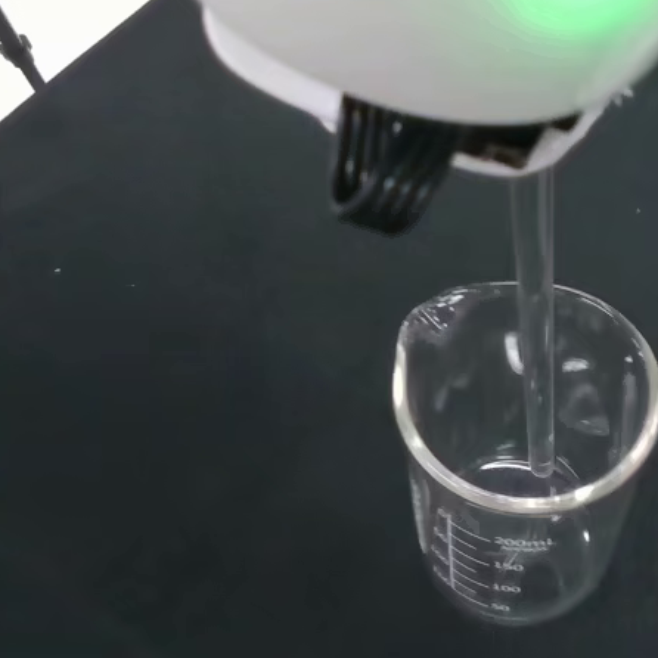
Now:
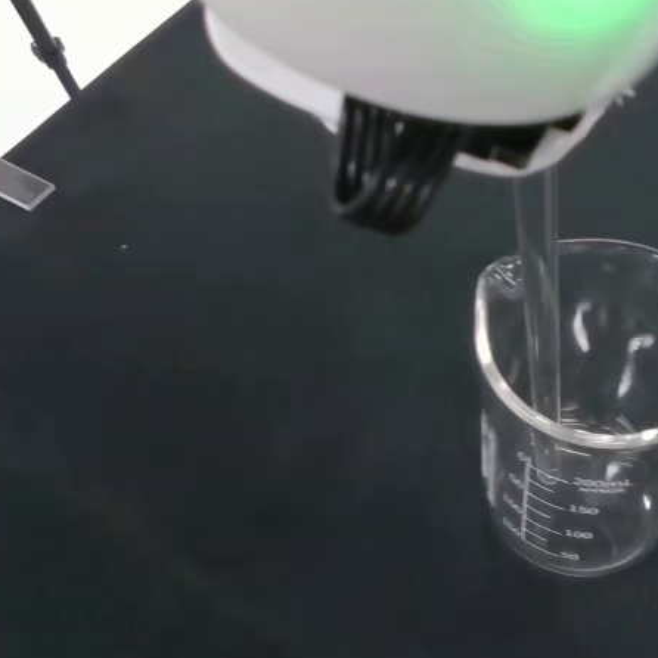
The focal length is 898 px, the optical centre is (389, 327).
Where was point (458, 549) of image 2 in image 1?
[390, 596]
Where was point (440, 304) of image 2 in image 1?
[382, 332]
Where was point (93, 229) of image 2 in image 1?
[26, 250]
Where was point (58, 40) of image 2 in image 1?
[24, 38]
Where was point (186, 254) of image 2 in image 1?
[121, 277]
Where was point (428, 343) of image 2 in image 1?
[368, 373]
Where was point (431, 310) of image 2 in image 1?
[373, 338]
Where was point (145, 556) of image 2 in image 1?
[63, 603]
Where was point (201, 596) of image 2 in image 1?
[120, 647]
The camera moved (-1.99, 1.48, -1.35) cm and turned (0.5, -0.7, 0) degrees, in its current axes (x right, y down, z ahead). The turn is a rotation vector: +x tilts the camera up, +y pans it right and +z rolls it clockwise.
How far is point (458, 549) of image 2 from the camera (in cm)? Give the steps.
Same point in image 1: (390, 596)
Lens distortion: small
Corrected for the turn = (390, 596) rotated by (-0.5, 0.7, 0) degrees = (401, 605)
Disparity in x = 401 - 458 = -57 px
Pixels from centre = 401 - 389 = 12 px
Depth = (focal length × move right - pixels from centre × move ahead) / disparity = (898 × (-1.99) - 12 × (-1.35)) / (-57) = (-1787.02 - (-16.2)) / (-57) = -1770.82 / (-57) = 31.1 cm
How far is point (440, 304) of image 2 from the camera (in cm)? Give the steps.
Same point in image 1: (382, 332)
Lens distortion: small
Corrected for the turn = (382, 332) rotated by (-0.5, 0.7, 0) degrees = (393, 340)
Disparity in x = 393 - 440 = -47 px
Pixels from centre = 393 - 389 = 4 px
Depth = (focal length × move right - pixels from centre × move ahead) / disparity = (898 × (-1.99) - 4 × (-1.35)) / (-47) = (-1787.02 - (-5.4)) / (-47) = -1781.62 / (-47) = 37.9 cm
